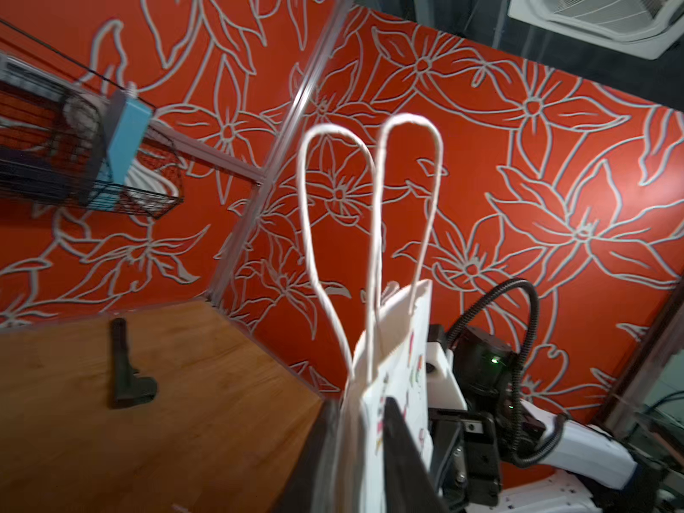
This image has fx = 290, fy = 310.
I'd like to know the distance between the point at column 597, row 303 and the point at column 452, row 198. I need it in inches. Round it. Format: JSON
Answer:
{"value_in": 15}
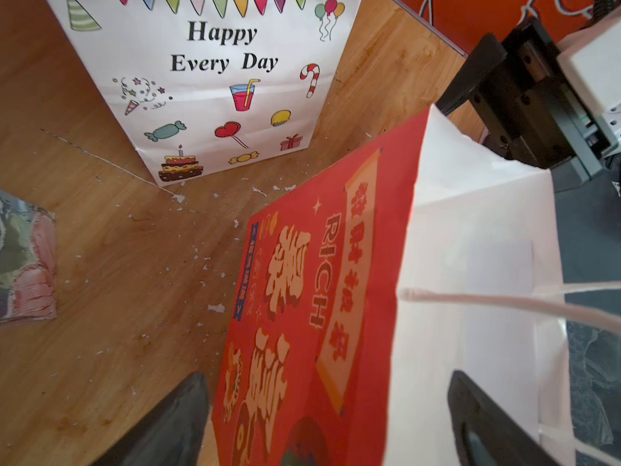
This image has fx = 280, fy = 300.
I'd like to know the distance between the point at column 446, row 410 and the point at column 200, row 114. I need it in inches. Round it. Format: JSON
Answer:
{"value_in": 12}
